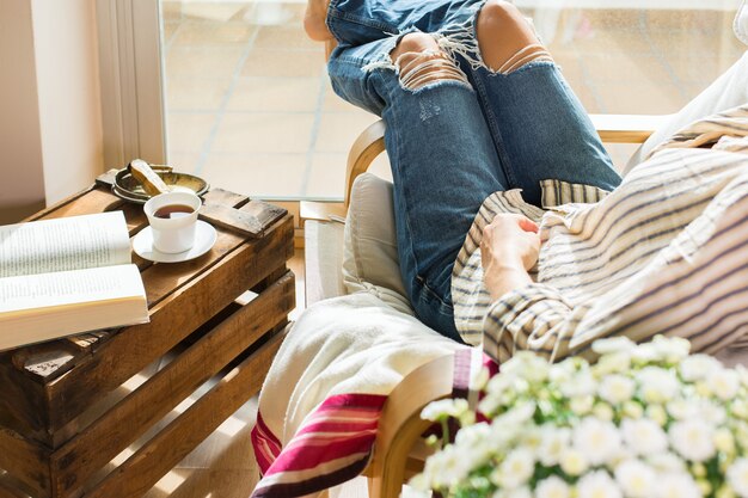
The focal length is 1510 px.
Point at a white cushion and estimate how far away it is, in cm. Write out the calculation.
Location: (373, 244)
Edges: (365, 173), (382, 300)
Apparent size = √((382 - 365)² + (300 - 173)²) = 128 px
Physical size ≈ 19.3 cm
Depth = focal length · physical size / apparent size = 1510 · 19.3 / 128 = 227.7 cm
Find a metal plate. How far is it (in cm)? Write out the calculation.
Location: (169, 178)
Edges: (111, 188), (206, 182)
Apparent size = √((206 - 111)² + (188 - 182)²) = 95 px
Physical size ≈ 15.7 cm
Depth = focal length · physical size / apparent size = 1510 · 15.7 / 95 = 249.5 cm
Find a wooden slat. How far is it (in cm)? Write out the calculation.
Location: (166, 324)
Edges: (51, 410), (290, 233)
Apparent size = √((290 - 51)² + (410 - 233)²) = 297 px
Physical size ≈ 44.2 cm
Depth = focal length · physical size / apparent size = 1510 · 44.2 / 297 = 224.7 cm
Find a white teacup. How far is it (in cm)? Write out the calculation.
Location: (172, 220)
Edges: (170, 253), (175, 192)
Apparent size = √((175 - 170)² + (253 - 192)²) = 61 px
Physical size ≈ 9.4 cm
Depth = focal length · physical size / apparent size = 1510 · 9.4 / 61 = 232.7 cm
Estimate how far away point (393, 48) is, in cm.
235.9
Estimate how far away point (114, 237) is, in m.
2.27
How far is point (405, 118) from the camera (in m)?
2.26
